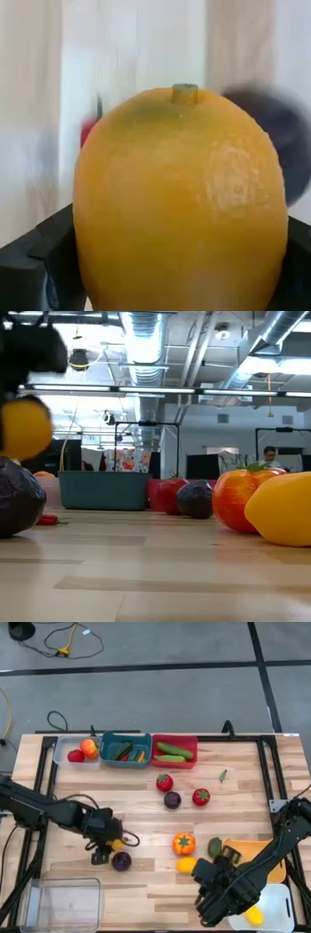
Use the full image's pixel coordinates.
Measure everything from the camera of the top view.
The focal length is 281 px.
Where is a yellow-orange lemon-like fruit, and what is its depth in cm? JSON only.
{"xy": [180, 198], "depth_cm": 5.4}
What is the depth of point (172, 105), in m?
0.064
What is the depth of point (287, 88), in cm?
18.0
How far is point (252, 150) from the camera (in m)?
0.062
